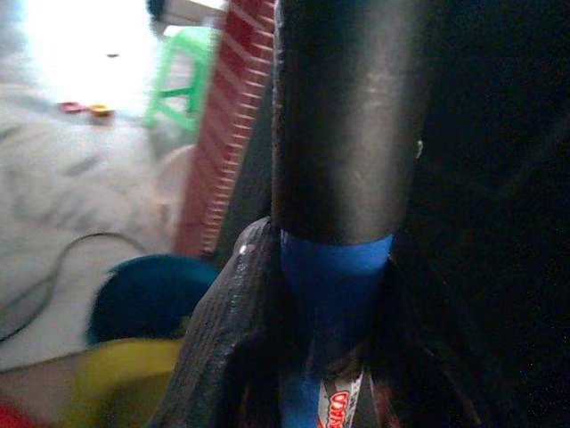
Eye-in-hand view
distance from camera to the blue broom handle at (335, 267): 6.3 cm
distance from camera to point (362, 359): 7.8 cm
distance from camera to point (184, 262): 79.5 cm
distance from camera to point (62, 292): 89.2 cm
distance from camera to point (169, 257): 78.3 cm
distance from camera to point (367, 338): 7.5 cm
